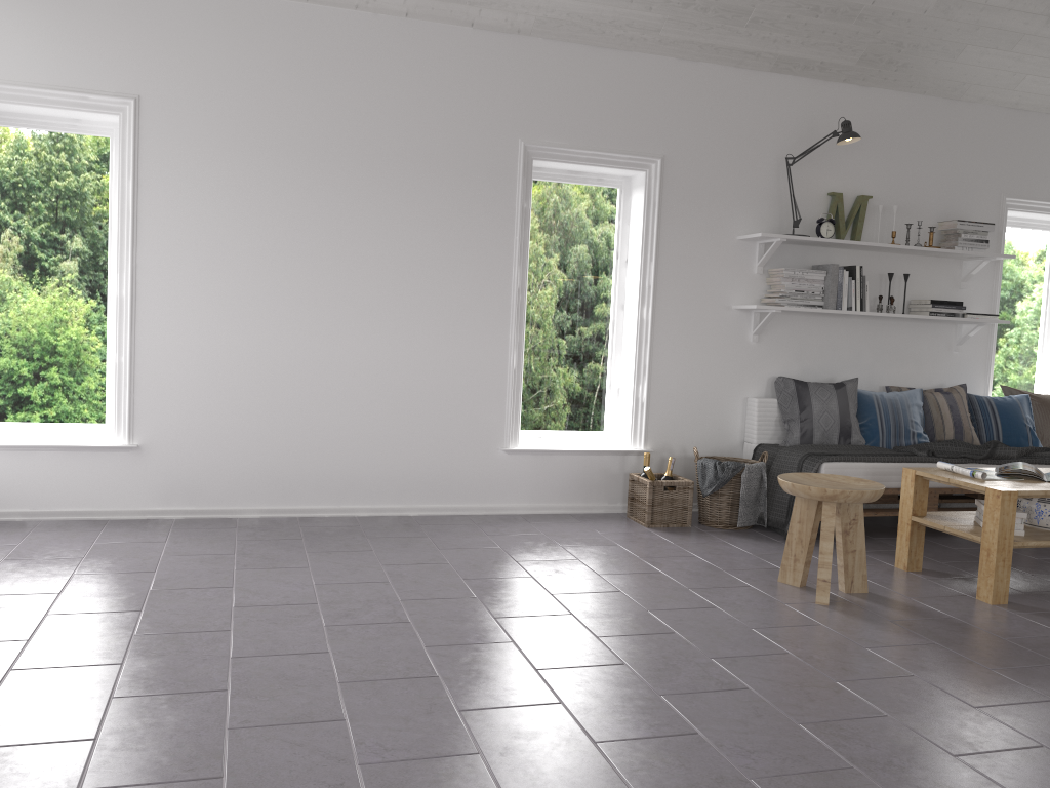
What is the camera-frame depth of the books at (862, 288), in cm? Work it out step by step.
Edges: (862, 265), (862, 311)
True size across the line of sight ≈ 27.8 cm
Apparent size = 311 − 265 = 46 px
Focal length ≈ 910 px
Distance = focal length × true size / apparent size = 910 × 27.8 / 46 = 550.0 cm
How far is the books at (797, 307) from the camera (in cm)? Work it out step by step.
Edges: (772, 306), (822, 306)
True size across the line of sight ≈ 30.2 cm
Apparent size = 822 − 772 = 50 px
Distance = focal length × true size / apparent size = 910 × 30.2 / 50 = 549.6 cm
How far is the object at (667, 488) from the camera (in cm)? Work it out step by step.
Edges: (671, 456), (664, 510)
True size across the line of sight ≈ 30.9 cm
Apparent size = √((671 − 664)² + (510 − 456)²) = 54 px
Distance = focal length × true size / apparent size = 910 × 30.9 / 54 = 520.7 cm
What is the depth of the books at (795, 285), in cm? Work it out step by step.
Edges: (767, 284), (824, 284)
True size across the line of sight ≈ 34.4 cm
Apparent size = 824 − 767 = 57 px
Distance = focal length × true size / apparent size = 910 × 34.4 / 57 = 549.2 cm
